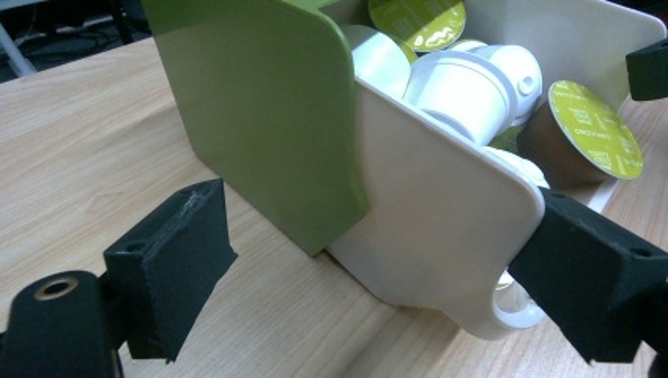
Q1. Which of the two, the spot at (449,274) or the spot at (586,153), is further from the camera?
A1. the spot at (586,153)

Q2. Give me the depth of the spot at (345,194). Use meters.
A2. 0.127 m

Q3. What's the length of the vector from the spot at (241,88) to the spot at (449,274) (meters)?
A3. 0.107 m

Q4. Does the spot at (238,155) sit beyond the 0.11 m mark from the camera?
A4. yes

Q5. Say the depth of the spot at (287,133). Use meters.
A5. 0.133 m

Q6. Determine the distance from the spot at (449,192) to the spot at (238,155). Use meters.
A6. 0.128 m

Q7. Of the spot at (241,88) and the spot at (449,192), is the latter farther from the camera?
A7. no

